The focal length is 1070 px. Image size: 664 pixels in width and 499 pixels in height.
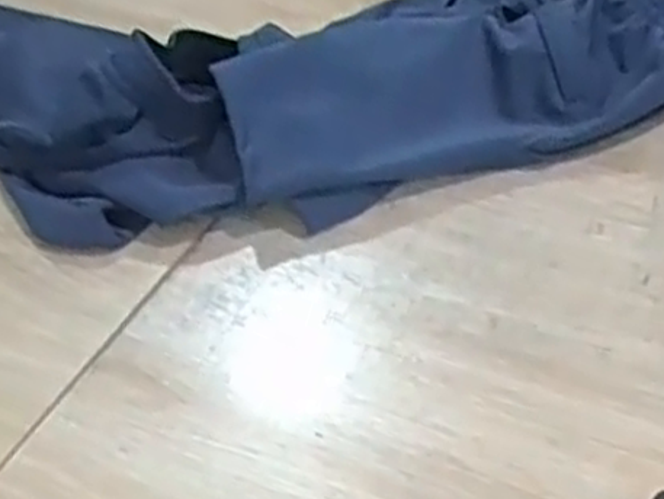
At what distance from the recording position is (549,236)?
716 mm

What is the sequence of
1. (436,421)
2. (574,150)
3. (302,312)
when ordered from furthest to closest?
(574,150)
(302,312)
(436,421)

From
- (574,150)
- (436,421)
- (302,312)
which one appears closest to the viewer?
(436,421)

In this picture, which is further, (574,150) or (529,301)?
(574,150)

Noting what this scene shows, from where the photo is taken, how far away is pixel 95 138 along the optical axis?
77.4 centimetres

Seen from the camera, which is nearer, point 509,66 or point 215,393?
point 215,393

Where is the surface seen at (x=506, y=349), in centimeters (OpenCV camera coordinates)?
(10.8, 6.2, 65.8)

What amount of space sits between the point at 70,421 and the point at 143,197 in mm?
203

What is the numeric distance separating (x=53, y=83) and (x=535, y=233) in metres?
0.371

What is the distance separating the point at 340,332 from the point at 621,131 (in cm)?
27.5

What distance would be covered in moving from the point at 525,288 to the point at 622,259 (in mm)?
69

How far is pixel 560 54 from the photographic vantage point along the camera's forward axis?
0.797m

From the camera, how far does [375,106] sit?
785mm

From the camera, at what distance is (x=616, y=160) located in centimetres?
77.2

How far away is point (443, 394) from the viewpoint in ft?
2.090

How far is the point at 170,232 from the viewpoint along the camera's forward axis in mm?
755

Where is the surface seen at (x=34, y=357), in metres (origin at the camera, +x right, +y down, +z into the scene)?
(-0.187, 0.068, 0.682)

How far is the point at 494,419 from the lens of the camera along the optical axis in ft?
2.033

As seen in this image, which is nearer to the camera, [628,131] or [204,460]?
[204,460]

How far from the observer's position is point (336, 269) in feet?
2.360

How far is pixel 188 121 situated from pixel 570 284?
292mm

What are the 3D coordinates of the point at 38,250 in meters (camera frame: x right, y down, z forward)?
(-0.202, 0.001, 0.751)

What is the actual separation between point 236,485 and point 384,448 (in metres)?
0.087
